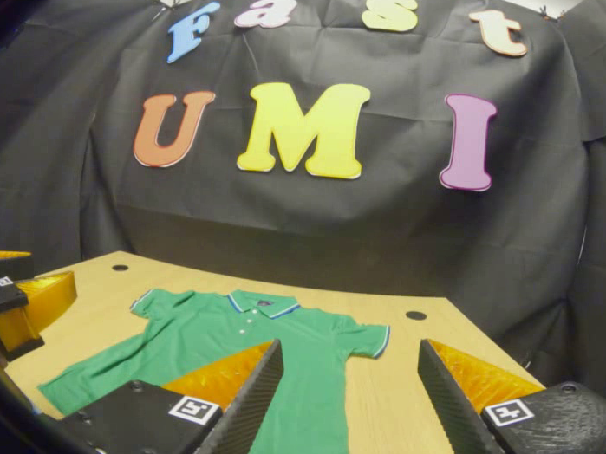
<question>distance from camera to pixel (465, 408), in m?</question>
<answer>approx. 0.066 m</answer>
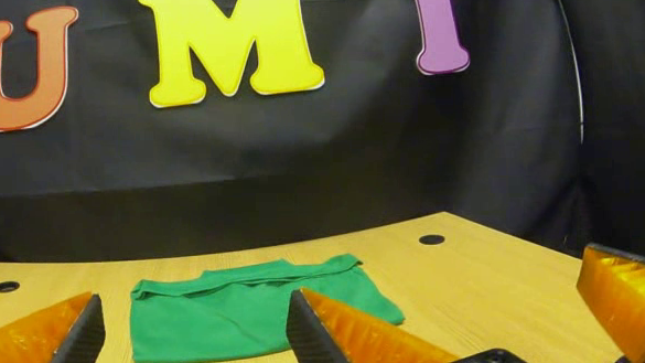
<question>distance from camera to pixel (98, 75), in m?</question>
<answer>approx. 0.523 m</answer>
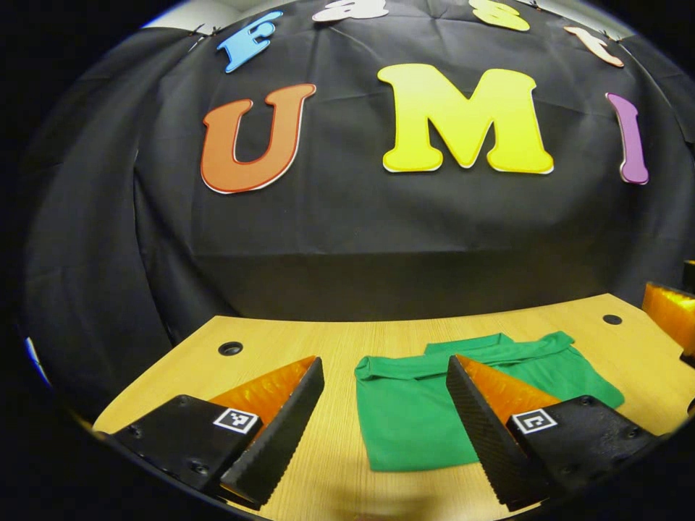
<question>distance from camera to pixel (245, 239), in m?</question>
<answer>approx. 0.418 m</answer>
